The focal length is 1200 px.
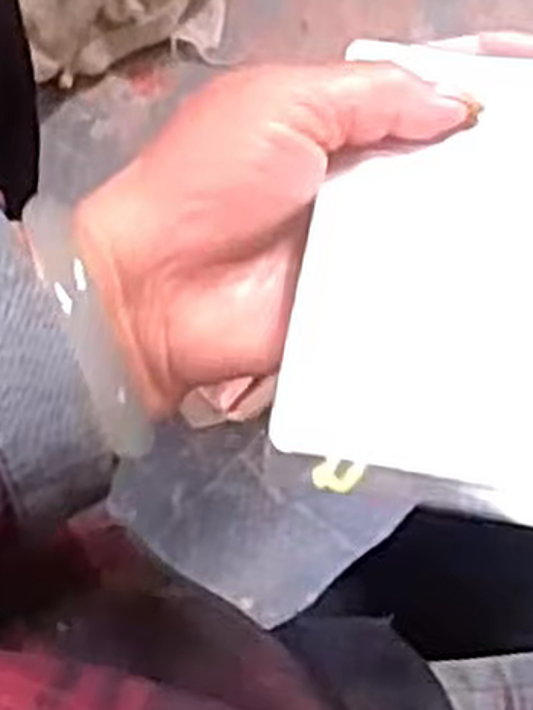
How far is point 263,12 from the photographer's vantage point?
2.747 feet

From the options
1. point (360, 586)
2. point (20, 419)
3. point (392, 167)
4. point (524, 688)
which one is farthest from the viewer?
point (360, 586)

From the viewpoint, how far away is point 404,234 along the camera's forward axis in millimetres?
324

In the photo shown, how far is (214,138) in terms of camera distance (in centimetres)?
31.3

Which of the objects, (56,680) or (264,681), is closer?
(56,680)

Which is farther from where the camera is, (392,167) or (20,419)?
(392,167)

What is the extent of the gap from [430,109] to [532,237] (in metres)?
0.04

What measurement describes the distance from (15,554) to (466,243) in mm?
149

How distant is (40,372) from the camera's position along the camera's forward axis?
29.2 cm

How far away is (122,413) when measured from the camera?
31.2 centimetres

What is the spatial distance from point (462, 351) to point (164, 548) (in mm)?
524

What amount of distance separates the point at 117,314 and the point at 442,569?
0.22m

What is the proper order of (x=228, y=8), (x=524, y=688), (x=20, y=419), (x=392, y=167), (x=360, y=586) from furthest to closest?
(x=228, y=8)
(x=360, y=586)
(x=524, y=688)
(x=392, y=167)
(x=20, y=419)

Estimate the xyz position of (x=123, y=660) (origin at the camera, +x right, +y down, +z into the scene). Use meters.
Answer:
(-0.043, 0.093, 0.358)

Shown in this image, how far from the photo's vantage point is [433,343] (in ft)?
1.01

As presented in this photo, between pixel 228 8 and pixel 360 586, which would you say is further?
pixel 228 8

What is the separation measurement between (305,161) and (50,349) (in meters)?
0.08

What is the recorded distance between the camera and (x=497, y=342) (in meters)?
0.31

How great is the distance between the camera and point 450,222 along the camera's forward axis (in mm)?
328

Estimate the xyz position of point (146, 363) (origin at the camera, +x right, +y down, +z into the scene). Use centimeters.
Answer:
(-3.2, 0.2, 31.8)

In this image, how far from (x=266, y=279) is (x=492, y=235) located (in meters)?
0.06

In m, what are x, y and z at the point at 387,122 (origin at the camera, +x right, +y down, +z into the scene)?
(0.032, -0.062, 0.327)

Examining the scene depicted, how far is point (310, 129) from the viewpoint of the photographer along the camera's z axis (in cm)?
31.5
